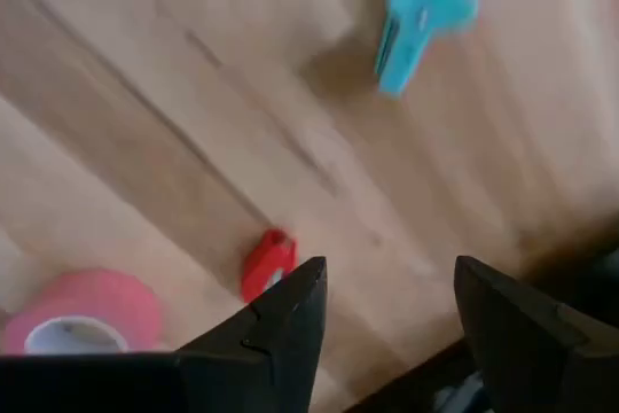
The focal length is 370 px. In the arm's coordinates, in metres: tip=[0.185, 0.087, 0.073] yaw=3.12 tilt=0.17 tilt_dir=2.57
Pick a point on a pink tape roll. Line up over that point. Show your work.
Pink tape roll: at (93, 314)
Where the gripper would land: (358, 167)
Error right in the image ~ -0.130 m
Error up in the image ~ -0.057 m
Image right, in the arm's axes = (cos(yaw), sin(yaw)) = (cos(3.12), sin(3.12)) = (-1.000, 0.022)
Image up, in the arm's axes = (-sin(yaw), cos(yaw)) = (-0.022, -1.000)
Move = error right * image right + error up * image up = -0.130 * (-1.000, 0.022) + (-0.057) * (-0.022, -1.000) = (0.131, 0.054) m
Goal = tip + move = (0.185, 0.087) + (0.131, 0.054) = (0.316, 0.141) m
Length of the move = sqrt(0.131**2 + 0.054**2) = 0.142 m
Already lined up (within 0.02 m)? 0.142 >= 0.02, so no
